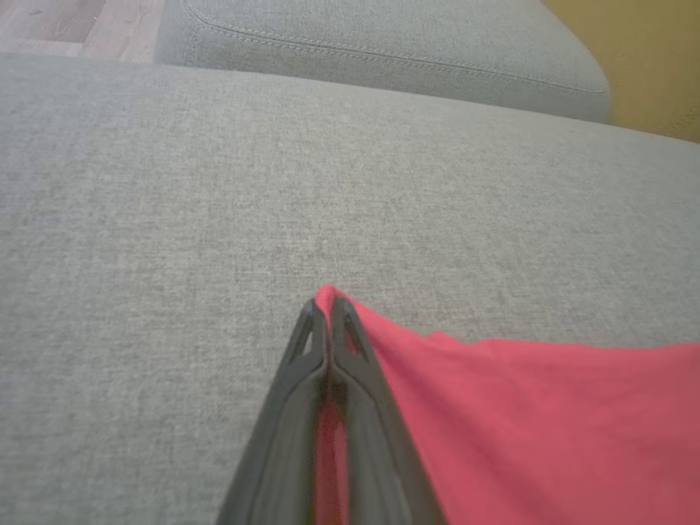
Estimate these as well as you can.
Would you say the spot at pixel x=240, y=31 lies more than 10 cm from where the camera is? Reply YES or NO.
YES
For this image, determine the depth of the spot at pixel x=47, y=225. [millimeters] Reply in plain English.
The spot at pixel x=47, y=225 sits 109 mm from the camera.
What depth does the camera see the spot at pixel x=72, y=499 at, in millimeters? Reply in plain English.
Along the camera's viewing axis, the spot at pixel x=72, y=499 is 70 mm out.
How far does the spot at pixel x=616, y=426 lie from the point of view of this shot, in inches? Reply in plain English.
The spot at pixel x=616, y=426 sits 4.3 in from the camera.
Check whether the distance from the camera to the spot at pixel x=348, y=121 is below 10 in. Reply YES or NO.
YES
